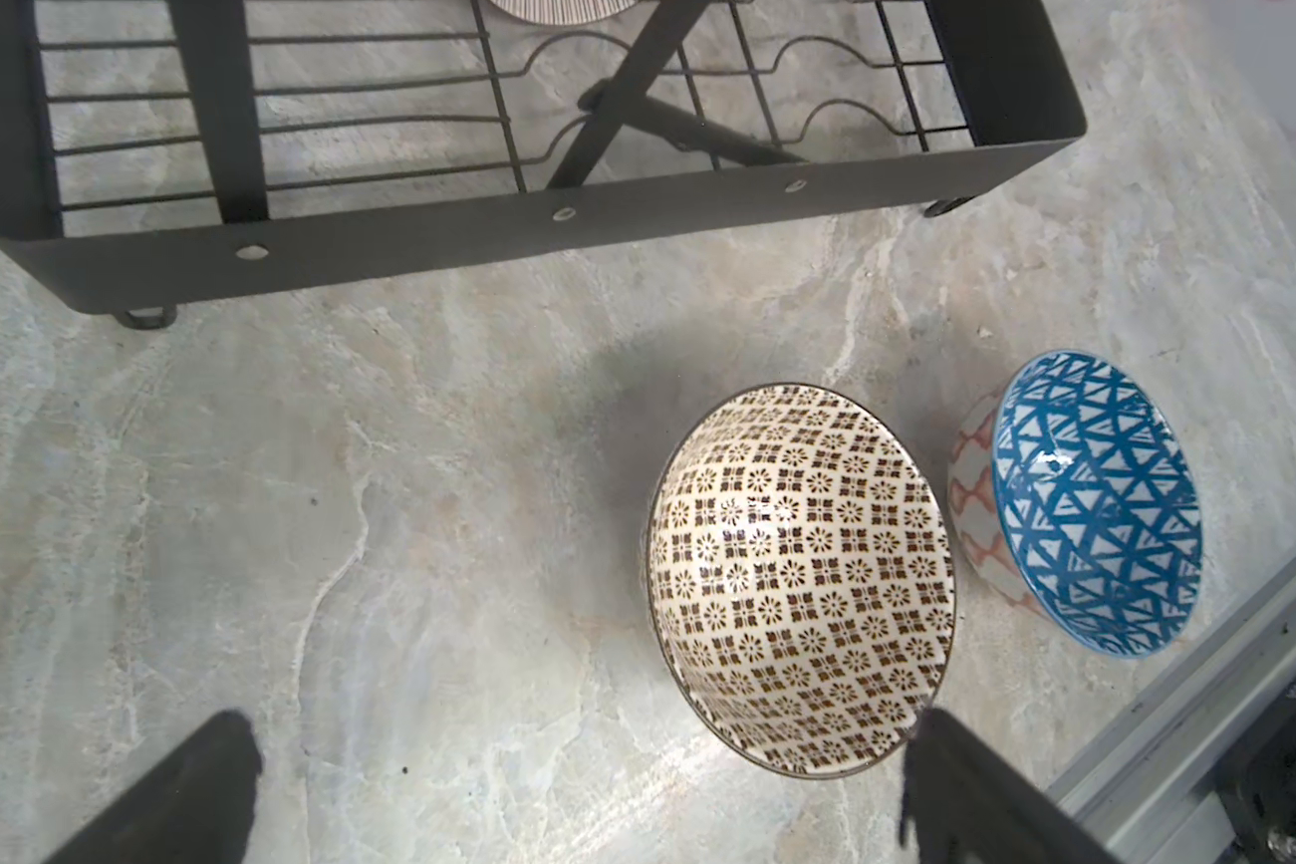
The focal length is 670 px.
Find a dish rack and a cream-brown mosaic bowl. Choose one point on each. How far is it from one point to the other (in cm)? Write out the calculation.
Dish rack: at (335, 164), depth ≈ 26.2 cm
Cream-brown mosaic bowl: at (800, 580), depth ≈ 27.3 cm
Gap across the image ≈ 24.2 cm
Depth gap = 27.3 − 26.2 = 1.1 cm
Straight-line distance = √(gap across the image² + depth gap²) = √(24.2² + 1.1²) = 24.2 cm
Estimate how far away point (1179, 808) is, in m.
0.326
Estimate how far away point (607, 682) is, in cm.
25.1
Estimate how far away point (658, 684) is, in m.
0.258
